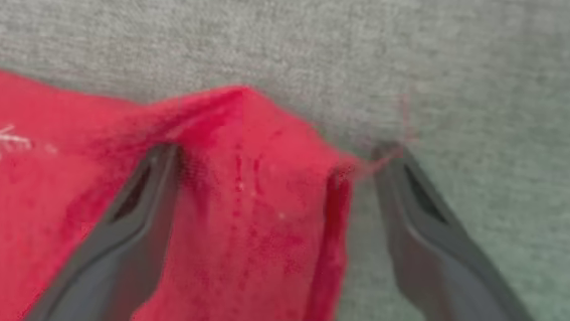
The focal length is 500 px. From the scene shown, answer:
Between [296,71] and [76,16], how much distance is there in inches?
2.02

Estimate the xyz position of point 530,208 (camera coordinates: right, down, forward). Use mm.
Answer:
(46, 9, 93)

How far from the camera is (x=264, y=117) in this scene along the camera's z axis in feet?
0.322

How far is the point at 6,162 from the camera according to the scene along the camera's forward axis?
4.22 inches

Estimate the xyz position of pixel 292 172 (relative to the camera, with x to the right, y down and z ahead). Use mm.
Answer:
(1, 2, 97)

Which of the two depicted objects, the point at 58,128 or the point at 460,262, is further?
the point at 58,128

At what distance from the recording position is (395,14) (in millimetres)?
96

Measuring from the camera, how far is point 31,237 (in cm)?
10.7

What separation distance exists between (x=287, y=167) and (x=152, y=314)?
0.142 ft

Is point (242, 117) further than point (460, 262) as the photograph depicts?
Yes

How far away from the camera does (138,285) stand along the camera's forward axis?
0.082 metres

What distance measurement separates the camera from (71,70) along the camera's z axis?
4.18 inches

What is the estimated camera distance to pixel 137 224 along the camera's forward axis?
8.3 centimetres

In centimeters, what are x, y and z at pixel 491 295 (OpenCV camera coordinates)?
(2.9, 1.9, 7.1)

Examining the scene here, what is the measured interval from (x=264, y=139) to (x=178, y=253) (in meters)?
0.031

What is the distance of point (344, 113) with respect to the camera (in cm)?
9.7

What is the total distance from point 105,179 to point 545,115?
0.089m

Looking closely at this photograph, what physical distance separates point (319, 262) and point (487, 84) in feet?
0.156

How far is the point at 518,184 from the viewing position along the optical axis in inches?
3.67

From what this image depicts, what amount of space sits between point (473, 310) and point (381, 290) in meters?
0.029
